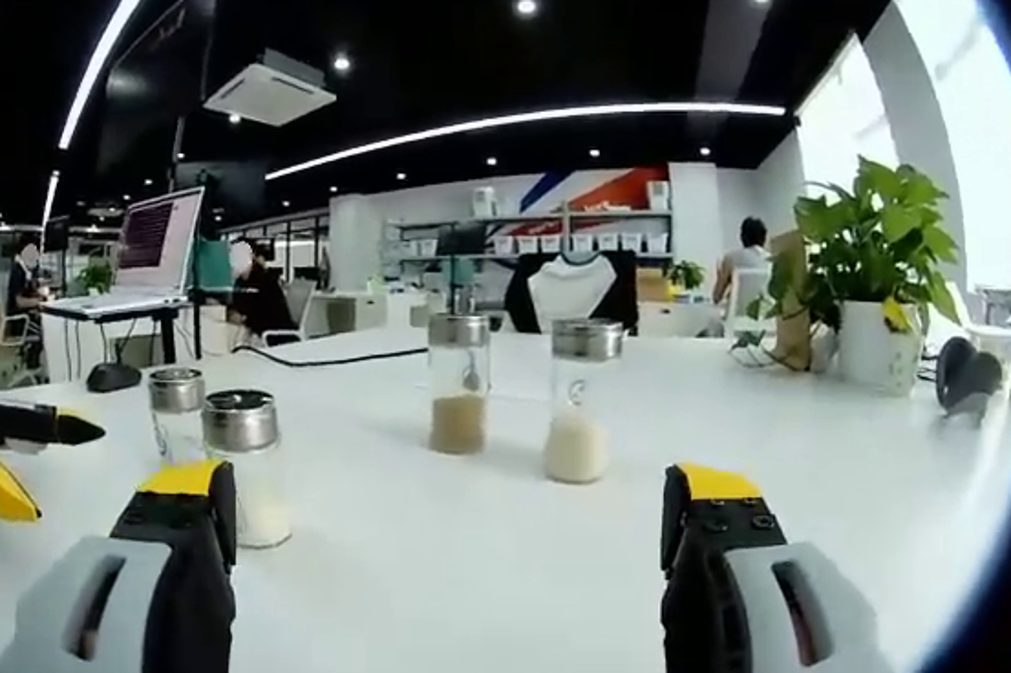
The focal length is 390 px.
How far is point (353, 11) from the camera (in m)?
2.268
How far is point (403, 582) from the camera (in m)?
0.156
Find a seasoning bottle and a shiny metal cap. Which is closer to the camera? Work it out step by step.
Seasoning bottle: pixel (459, 337), depth ≈ 31.7 cm
Shiny metal cap: pixel (240, 423), depth ≈ 16.5 cm
Compare the depths: 16.5 < 31.7
Closer: shiny metal cap
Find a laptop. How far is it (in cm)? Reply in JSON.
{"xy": [154, 245], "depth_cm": 68.9}
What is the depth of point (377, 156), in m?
5.345
